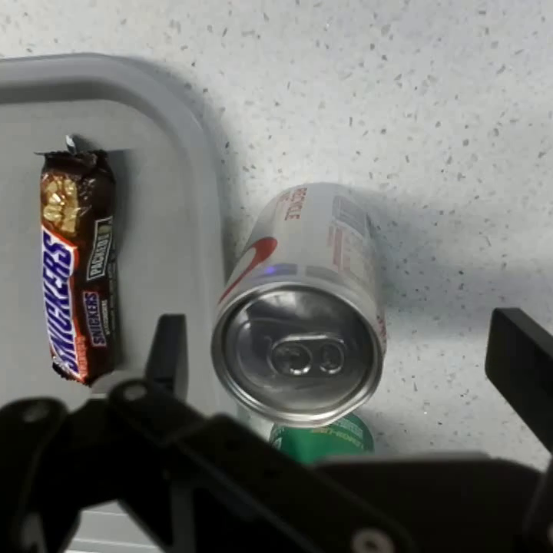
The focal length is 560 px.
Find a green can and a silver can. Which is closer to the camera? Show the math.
Green can: pixel (341, 438), depth ≈ 28.2 cm
Silver can: pixel (297, 344), depth ≈ 17.6 cm
Compare the depths: 17.6 < 28.2
Answer: silver can
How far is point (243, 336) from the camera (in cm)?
17.9
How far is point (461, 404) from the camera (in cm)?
29.4
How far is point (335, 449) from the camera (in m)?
0.275
